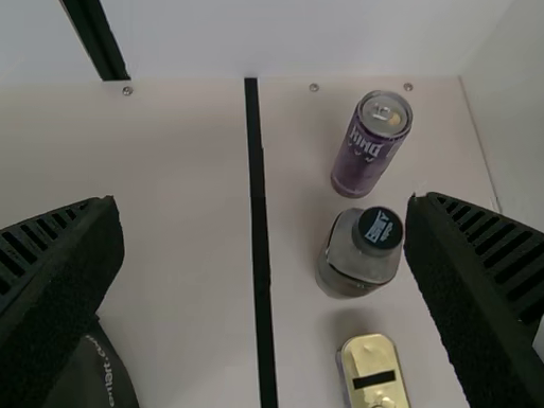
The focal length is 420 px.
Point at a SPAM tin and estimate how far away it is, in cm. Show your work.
Pixel: (374, 358)
Opposite edges: (346, 392), (403, 381)
Size in pixels = √((403 − 346)² + (392 − 381)²) = 58 px
True size ≈ 5.6 cm
Distance = focal length × true size ÷ size in pixels = 420 × 5.6 ÷ 58 = 40.6 cm
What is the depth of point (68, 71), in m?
0.55
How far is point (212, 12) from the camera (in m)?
0.48
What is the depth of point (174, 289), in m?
0.46
